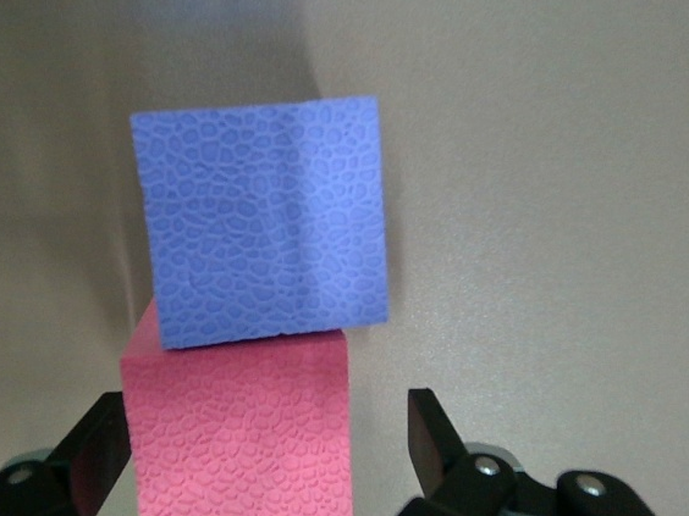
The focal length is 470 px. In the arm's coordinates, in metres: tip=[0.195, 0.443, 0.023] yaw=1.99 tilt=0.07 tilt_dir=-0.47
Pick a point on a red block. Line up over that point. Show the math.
Red block: at (237, 432)
Where the gripper would land: (269, 398)
Offset right in the picture: about -0.004 m
Offset up in the picture: about 0.013 m (measured parallel to the ground, though from here the point appears below the landing spot)
Picture right, in the arm's axes = (cos(yaw), sin(yaw)) = (cos(1.99), sin(1.99)) = (-0.407, 0.913)
Picture up, in the arm's axes = (-sin(yaw), cos(yaw)) = (-0.913, -0.407)
Move = offset right * picture right + offset up * picture up = -0.004 * (-0.407, 0.913) + 0.013 * (-0.913, -0.407) = (-0.010, -0.009) m
Target = tip + move = (0.195, 0.443) + (-0.010, -0.009) = (0.185, 0.434) m
Length of the move = sqrt((-0.010)^2 + (-0.009)^2) = 0.013 m
Lined up before moving (within 0.02 m)? 0.013 < 0.02, so yes
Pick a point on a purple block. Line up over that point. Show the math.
Purple block: at (262, 225)
Where the gripper would land: (269, 398)
Offset right in the picture: about 0.004 m
Offset up in the picture: about 0.067 m
Picture right, in the arm's axes = (cos(yaw), sin(yaw)) = (cos(1.99), sin(1.99)) = (-0.407, 0.913)
Picture up, in the arm's axes = (-sin(yaw), cos(yaw)) = (-0.913, -0.407)
Move = offset right * picture right + offset up * picture up = 0.004 * (-0.407, 0.913) + 0.067 * (-0.913, -0.407) = (-0.063, -0.024) m
Target = tip + move = (0.195, 0.443) + (-0.063, -0.024) = (0.132, 0.419) m
Length of the move = sqrt((-0.063)^2 + (-0.024)^2) = 0.067 m
Lined up before moving (within 0.02 m)? 0.067 >= 0.02, so no
